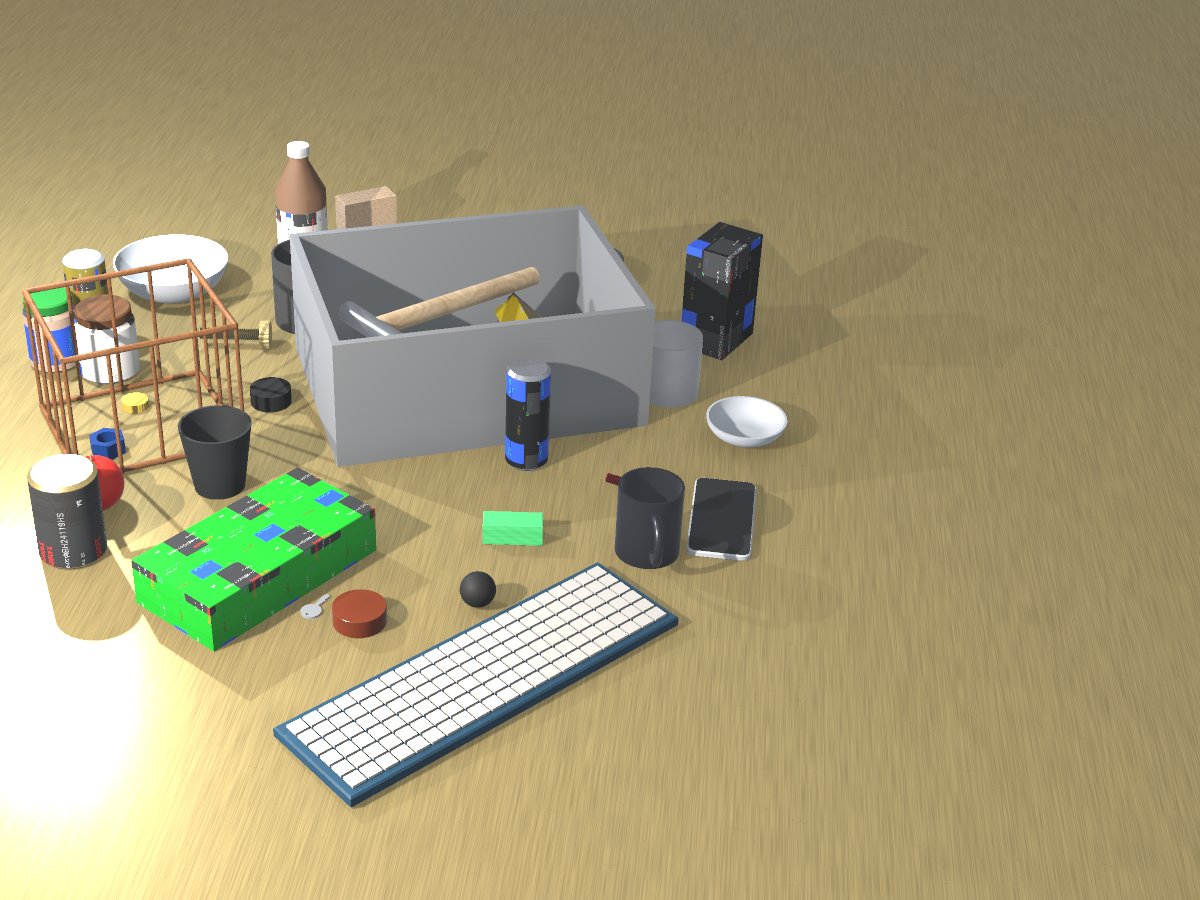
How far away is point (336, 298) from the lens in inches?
93.39

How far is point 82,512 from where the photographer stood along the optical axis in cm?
193.9

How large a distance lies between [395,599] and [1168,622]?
2.815 feet

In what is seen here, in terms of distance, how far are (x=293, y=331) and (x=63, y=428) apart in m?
0.407

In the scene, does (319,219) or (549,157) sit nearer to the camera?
(319,219)

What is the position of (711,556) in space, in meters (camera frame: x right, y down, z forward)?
(0.128, 0.122, 2.042)

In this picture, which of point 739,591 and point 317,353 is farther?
point 317,353

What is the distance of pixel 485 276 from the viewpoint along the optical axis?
2.424 m

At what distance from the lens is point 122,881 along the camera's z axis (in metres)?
1.596

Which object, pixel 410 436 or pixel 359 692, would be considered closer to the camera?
pixel 359 692

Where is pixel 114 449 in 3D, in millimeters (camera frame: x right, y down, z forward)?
(-588, -1, 2155)

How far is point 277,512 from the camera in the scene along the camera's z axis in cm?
198.0

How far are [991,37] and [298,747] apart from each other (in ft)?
7.839

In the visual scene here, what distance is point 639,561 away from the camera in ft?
6.618

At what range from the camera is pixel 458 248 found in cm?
238.8

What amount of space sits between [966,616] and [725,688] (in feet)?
1.008

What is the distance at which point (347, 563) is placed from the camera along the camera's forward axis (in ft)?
6.539
